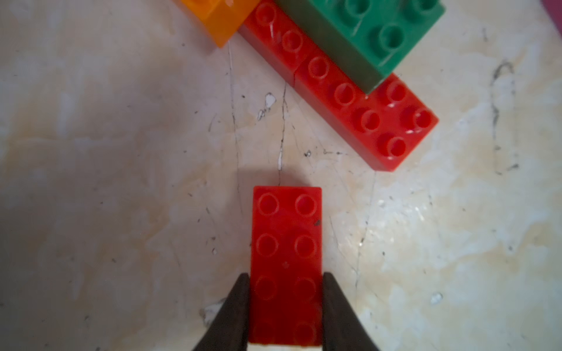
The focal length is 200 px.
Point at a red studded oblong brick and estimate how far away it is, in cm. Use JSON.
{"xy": [285, 272], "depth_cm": 8.4}
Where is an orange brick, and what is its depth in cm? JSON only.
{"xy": [221, 15], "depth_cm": 7.7}
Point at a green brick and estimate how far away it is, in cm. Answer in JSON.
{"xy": [367, 33], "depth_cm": 7.2}
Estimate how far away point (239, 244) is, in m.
0.12
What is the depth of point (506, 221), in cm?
11.0
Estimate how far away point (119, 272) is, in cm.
12.0
